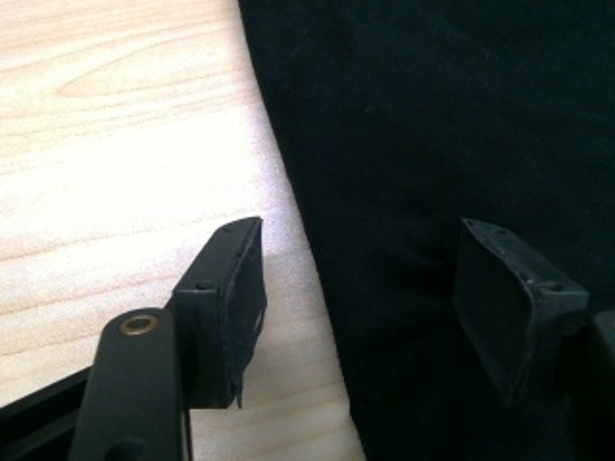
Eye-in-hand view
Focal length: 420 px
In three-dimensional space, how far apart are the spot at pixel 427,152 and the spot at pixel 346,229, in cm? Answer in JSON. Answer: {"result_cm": 3.0}
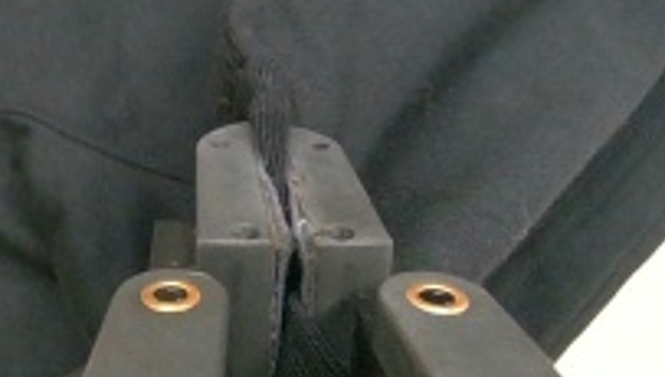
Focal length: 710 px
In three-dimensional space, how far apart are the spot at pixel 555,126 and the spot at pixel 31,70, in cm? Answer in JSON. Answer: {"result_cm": 14.5}
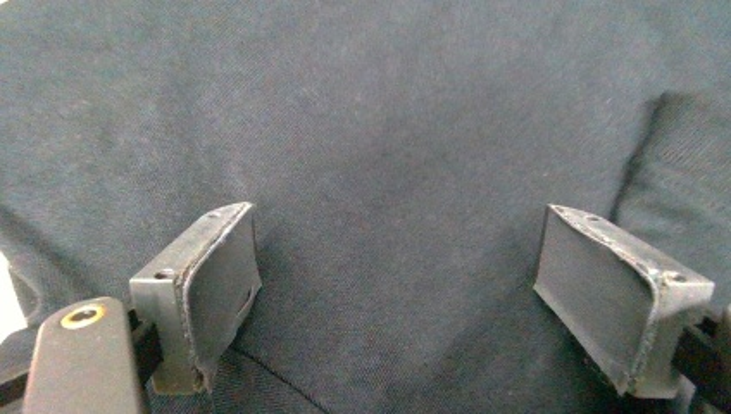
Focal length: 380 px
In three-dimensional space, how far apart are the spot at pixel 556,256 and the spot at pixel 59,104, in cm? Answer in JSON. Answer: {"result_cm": 19.2}
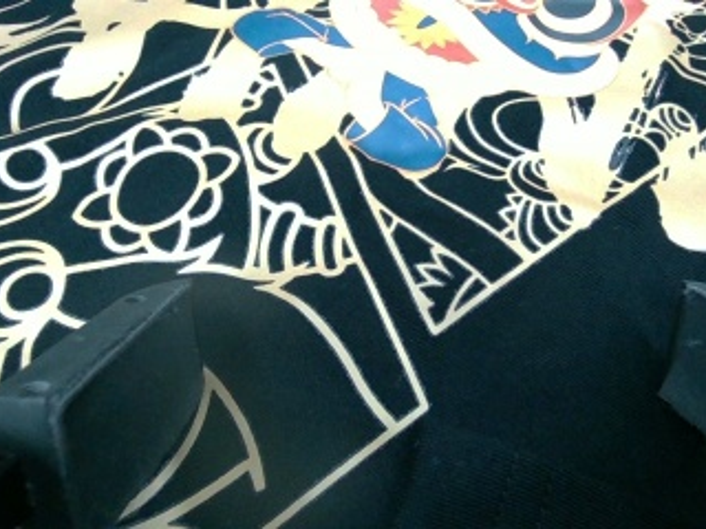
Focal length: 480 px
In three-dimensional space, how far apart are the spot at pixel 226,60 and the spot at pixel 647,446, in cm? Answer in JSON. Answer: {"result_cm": 12.3}
